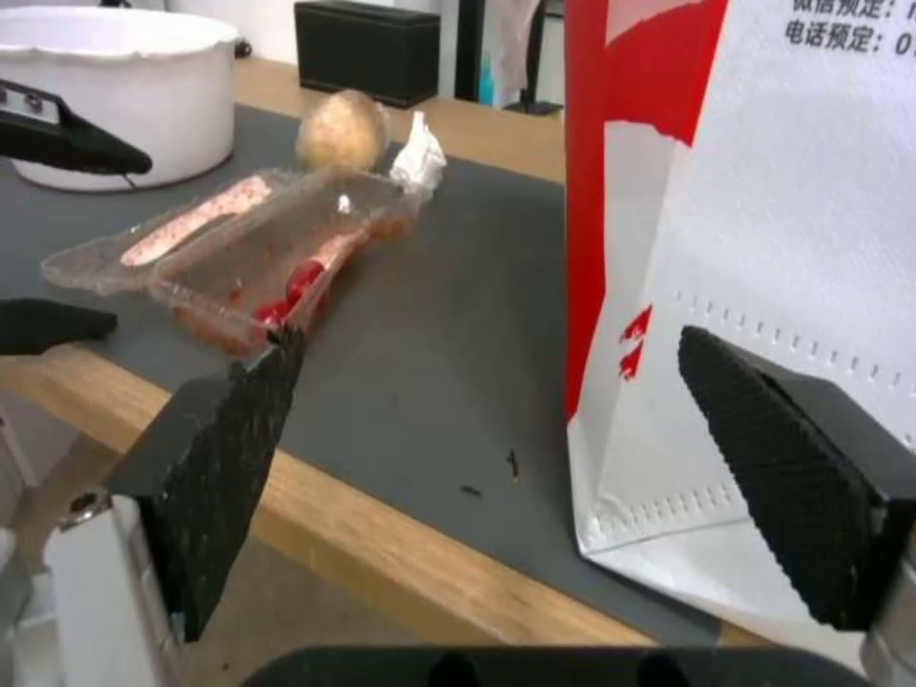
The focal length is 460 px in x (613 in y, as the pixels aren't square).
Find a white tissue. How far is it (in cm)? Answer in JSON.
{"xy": [418, 165], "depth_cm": 44.7}
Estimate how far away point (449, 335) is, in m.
0.318
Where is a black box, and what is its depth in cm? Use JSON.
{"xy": [380, 51], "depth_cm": 68.8}
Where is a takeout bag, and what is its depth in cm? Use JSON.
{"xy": [742, 132], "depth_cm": 13.9}
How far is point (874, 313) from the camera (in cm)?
13.6
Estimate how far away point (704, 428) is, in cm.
17.0
